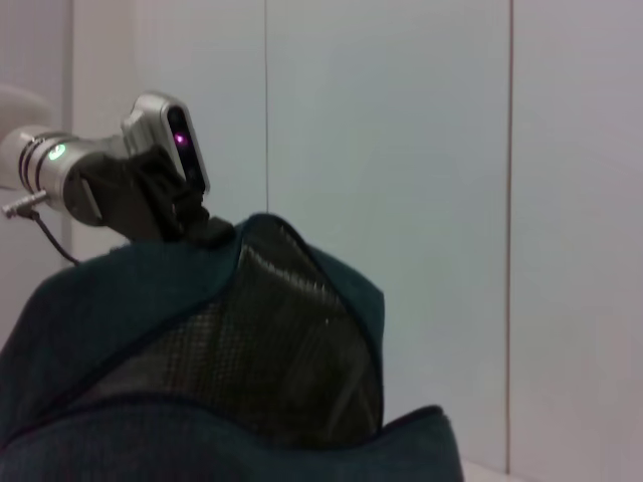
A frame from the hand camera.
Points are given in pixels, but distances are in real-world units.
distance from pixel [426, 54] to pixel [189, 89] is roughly 44.1 cm
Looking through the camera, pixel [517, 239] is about 52.2 cm away.
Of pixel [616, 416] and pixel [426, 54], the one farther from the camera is pixel [426, 54].
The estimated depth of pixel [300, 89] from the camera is 70.9 cm.
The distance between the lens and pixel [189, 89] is 89.8 cm.
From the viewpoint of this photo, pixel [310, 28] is 69.1 cm away.
